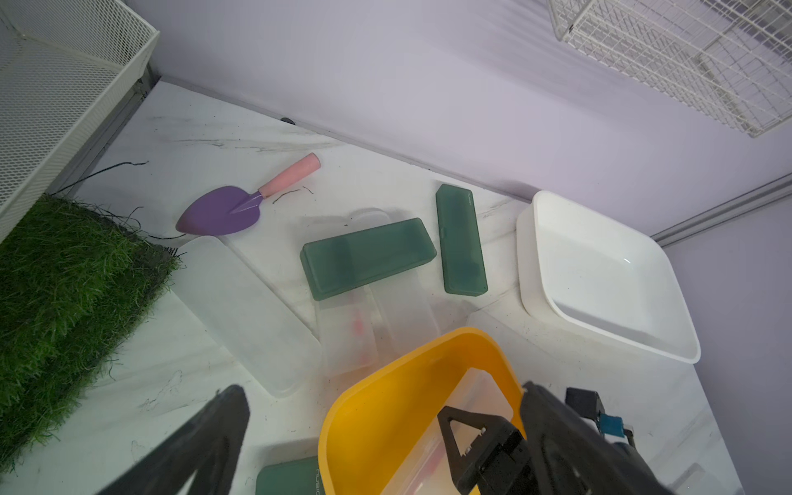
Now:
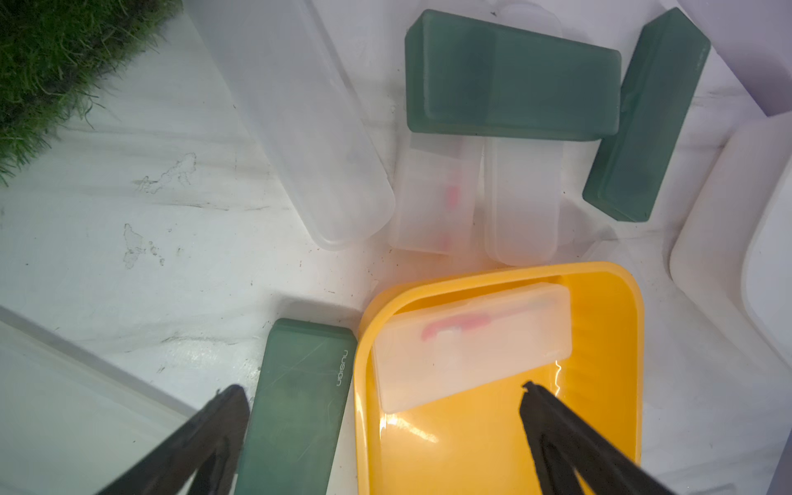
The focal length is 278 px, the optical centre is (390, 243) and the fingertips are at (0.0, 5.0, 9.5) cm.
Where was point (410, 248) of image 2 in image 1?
[341, 372]
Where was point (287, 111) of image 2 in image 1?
[239, 319]
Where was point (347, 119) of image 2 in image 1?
[278, 308]
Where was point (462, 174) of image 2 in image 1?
[359, 311]
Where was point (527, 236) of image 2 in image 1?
[417, 332]
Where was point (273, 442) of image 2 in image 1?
out of view
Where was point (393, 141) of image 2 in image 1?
[312, 308]
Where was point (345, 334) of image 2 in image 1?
[311, 459]
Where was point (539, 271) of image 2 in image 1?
[420, 350]
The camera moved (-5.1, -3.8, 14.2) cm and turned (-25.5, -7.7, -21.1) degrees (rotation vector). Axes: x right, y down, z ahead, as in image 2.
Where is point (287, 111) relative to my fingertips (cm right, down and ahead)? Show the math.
Match in image 1: (239, 319)
Lens distortion: small, but non-square pixels can throw off triangulation
Depth by eye ~ 21.5 cm
Right of the camera ~ -7.9 cm
Down from the camera ~ -9.6 cm
From the fingertips = (right, down, depth) - fingertips = (-7.9, -9.6, 21.5) - (0.0, 5.0, 9.5) = (-7.9, -14.6, 12.0) cm
Is that point where the fingertips would close? no
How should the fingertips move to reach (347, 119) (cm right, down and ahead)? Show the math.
Match in image 1: (278, 308)
Lens distortion: small, but non-square pixels can throw off triangulation
Depth by eye ~ 22.7 cm
Right of the camera ~ -3.4 cm
Down from the camera ~ -9.5 cm
From the fingertips = (right, down, depth) - fingertips = (-3.4, -9.5, 22.7) - (0.0, 5.0, 9.5) = (-3.4, -14.5, 13.2) cm
Is that point where the fingertips would close? no
